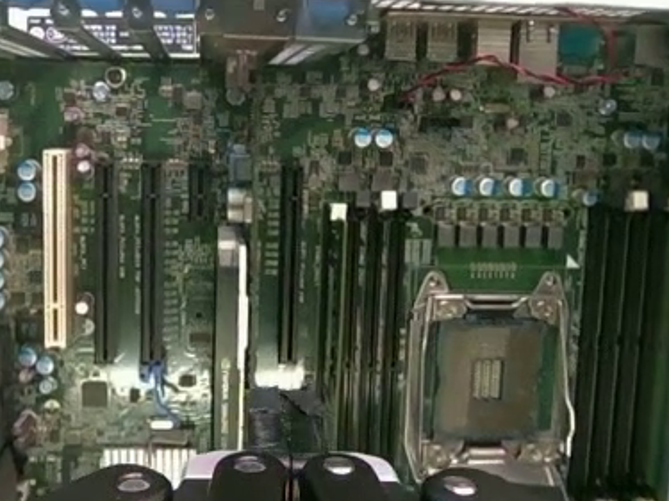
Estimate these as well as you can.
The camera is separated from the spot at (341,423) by 0.34 meters.
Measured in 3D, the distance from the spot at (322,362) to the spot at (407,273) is 0.06 meters.
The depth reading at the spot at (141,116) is 0.30 meters.
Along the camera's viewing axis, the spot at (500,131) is 0.33 meters out.
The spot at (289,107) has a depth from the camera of 0.31 meters.
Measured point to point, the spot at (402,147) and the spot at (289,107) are 0.05 meters apart.
